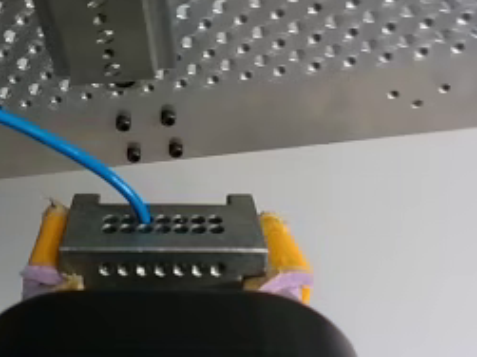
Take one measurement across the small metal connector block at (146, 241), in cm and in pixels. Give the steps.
Physical size ≈ 4.0 cm
Edge pixels: (63, 241), (263, 241)
Apparent size = 263 - 63 = 200 px
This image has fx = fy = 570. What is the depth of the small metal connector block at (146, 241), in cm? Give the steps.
Distance from the camera = focal length × physical size / apparent size = 570 × 4.0 / 200 = 11.4 cm
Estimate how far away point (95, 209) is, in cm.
12.4
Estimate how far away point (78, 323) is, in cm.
8.0
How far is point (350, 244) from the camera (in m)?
0.68
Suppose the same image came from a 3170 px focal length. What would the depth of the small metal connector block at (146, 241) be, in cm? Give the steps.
Distance from the camera = focal length × physical size / apparent size = 3170 × 4.0 / 200 = 63.4 cm
